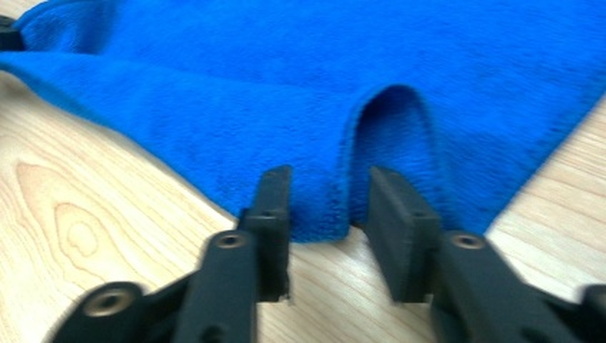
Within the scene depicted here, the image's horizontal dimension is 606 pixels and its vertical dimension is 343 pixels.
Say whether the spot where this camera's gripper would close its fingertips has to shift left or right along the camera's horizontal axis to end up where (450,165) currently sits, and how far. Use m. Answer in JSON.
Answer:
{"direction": "right", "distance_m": 0.037}

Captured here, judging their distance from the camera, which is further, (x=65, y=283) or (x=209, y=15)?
(x=209, y=15)

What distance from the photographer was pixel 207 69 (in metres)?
0.180

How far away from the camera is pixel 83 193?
166mm

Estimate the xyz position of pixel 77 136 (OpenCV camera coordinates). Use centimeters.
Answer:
(-13.8, -2.1, 19.0)

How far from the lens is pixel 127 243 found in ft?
0.471

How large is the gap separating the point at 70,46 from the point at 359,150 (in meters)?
0.224

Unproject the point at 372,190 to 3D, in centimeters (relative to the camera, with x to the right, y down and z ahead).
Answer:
(2.0, 0.6, 9.0)

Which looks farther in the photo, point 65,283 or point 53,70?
point 53,70

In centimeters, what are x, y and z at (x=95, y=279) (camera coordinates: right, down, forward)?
(-9.4, 4.9, 14.0)

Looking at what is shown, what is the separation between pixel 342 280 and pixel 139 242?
0.311 ft

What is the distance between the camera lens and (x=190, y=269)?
0.423 feet

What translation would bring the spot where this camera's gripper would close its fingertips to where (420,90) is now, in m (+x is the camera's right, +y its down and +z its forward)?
(0.037, -0.038, 0.008)

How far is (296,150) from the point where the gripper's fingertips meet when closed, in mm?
18

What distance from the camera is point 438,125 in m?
0.103

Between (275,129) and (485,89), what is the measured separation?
0.077m

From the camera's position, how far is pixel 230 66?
0.175m

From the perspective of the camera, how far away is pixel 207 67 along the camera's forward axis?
18.1cm

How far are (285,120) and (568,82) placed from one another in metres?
0.109

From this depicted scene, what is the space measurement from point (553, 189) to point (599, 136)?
0.026 metres

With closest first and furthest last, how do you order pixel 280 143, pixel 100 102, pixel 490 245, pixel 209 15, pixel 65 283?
pixel 490 245 < pixel 280 143 < pixel 65 283 < pixel 100 102 < pixel 209 15

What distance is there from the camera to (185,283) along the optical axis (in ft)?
0.219

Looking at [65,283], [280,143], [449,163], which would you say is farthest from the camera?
[65,283]

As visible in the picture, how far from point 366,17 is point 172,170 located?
0.421ft

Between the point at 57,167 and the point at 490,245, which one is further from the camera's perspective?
the point at 57,167

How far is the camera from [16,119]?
21.8 centimetres

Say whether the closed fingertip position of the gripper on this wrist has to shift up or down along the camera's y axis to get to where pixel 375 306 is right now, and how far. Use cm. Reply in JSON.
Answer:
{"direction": "down", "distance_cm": 3.9}
